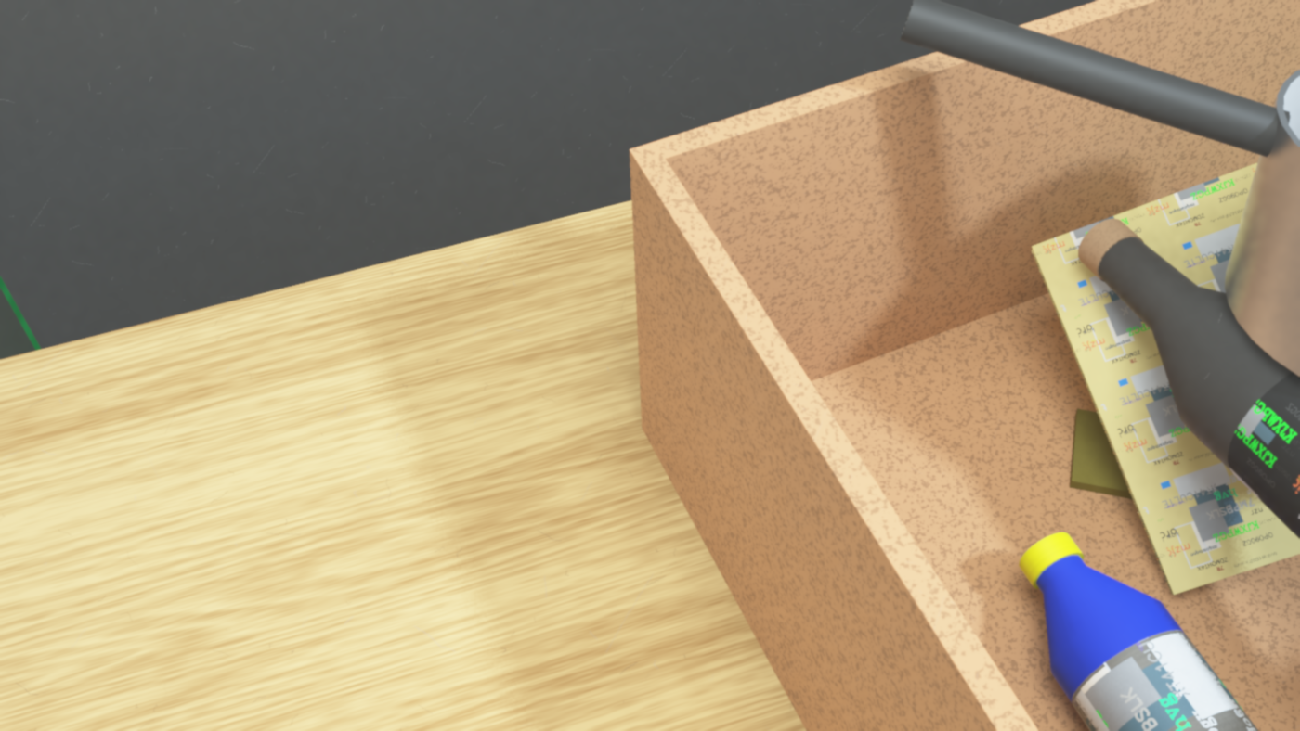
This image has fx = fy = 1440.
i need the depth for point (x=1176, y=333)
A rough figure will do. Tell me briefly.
Looking through the camera, point (x=1176, y=333) is about 702 millimeters away.
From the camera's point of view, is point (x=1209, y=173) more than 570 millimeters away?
Yes.
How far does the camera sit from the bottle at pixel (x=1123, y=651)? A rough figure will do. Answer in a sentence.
Relative to the camera, the bottle at pixel (x=1123, y=651) sits at a depth of 672 millimeters.
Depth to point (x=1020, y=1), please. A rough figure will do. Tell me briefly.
Point (x=1020, y=1) is at a depth of 1199 millimeters.
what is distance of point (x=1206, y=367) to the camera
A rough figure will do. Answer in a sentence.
From the look of it, point (x=1206, y=367) is 674 millimeters from the camera.
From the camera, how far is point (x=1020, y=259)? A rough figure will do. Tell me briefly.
The camera sees point (x=1020, y=259) at a depth of 851 millimeters.
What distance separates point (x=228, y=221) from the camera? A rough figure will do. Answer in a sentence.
The distance between the camera and point (x=228, y=221) comes out to 1103 millimeters.
